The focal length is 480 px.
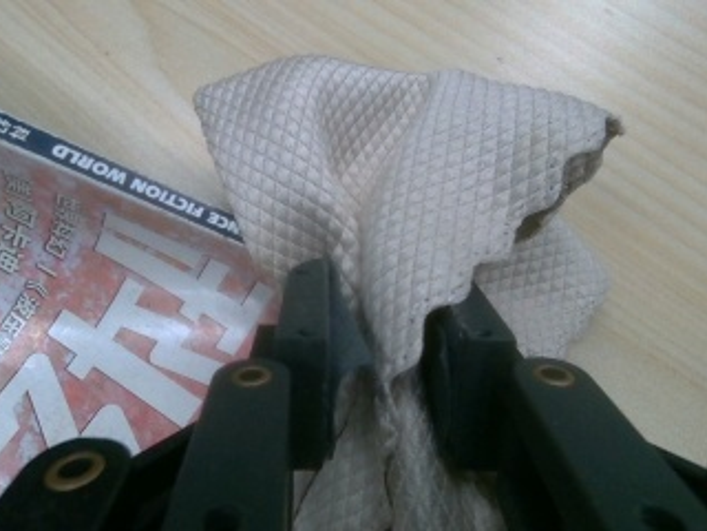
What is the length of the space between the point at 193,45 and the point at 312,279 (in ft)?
0.340

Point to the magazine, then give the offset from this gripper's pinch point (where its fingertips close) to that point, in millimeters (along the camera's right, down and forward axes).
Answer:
(27, 288), offset (-86, -1, 4)

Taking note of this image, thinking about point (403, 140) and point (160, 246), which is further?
point (160, 246)

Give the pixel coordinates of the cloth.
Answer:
[412, 178]

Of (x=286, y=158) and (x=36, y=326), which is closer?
(x=286, y=158)

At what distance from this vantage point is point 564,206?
14.6 centimetres

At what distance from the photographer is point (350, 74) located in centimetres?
9.9

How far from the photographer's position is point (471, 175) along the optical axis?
0.089 m

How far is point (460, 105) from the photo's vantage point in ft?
0.311

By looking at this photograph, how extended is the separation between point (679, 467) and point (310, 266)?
63 millimetres

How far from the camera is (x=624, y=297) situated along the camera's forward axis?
0.452 feet

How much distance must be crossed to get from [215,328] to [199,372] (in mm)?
12

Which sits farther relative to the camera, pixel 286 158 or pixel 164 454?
pixel 286 158

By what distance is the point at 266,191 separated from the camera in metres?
0.092

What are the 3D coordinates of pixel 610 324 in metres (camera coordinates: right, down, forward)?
(0.070, 0.016, 0.135)

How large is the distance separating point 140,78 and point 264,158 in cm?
7.6

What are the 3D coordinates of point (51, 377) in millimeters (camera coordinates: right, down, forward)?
(-73, 27, 111)

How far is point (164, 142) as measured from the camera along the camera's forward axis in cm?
13.5

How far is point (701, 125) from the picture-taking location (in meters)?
0.162
